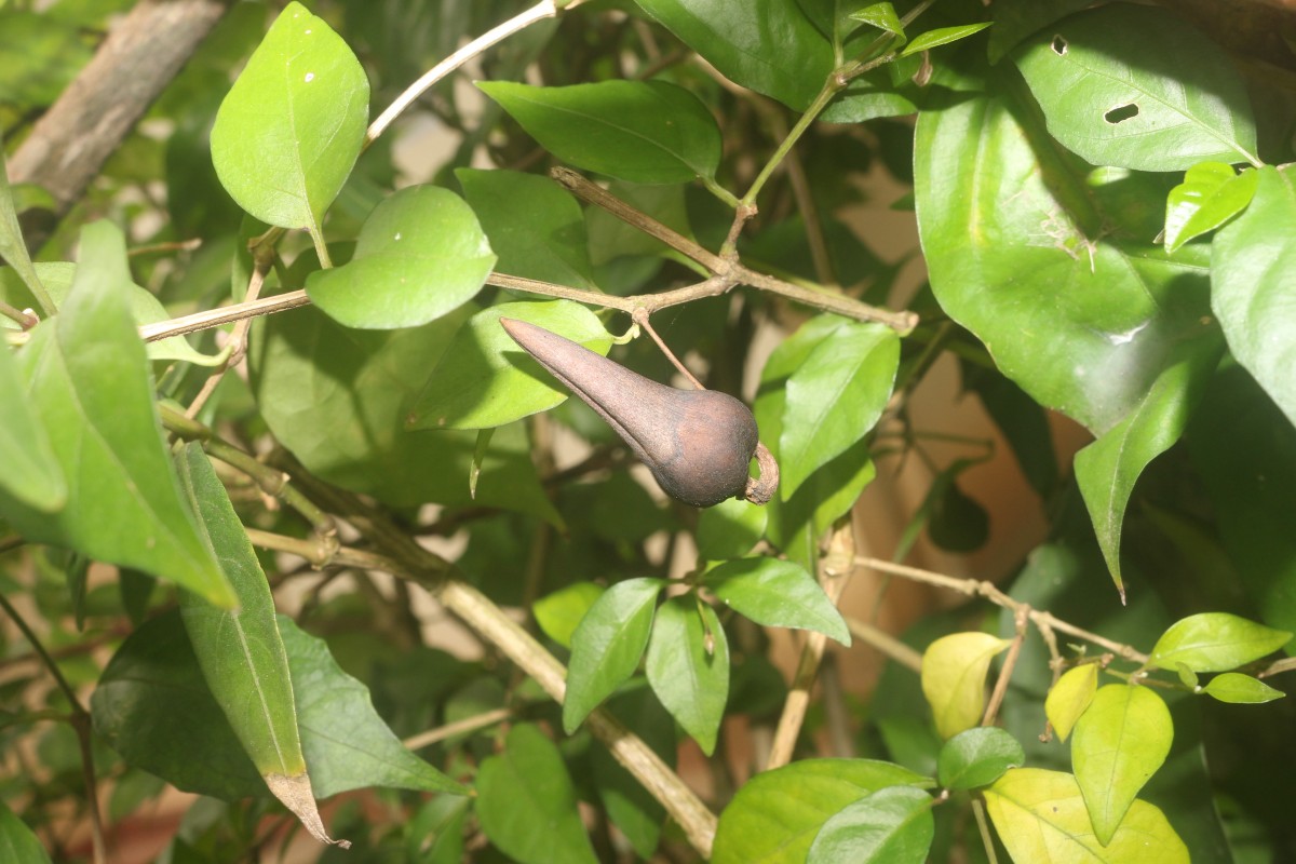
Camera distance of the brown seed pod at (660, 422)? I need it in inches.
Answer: 4.5
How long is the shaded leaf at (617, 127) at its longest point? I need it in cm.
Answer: 2.4
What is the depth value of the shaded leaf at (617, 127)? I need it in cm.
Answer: 12.8
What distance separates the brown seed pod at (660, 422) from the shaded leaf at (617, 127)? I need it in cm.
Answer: 3.2
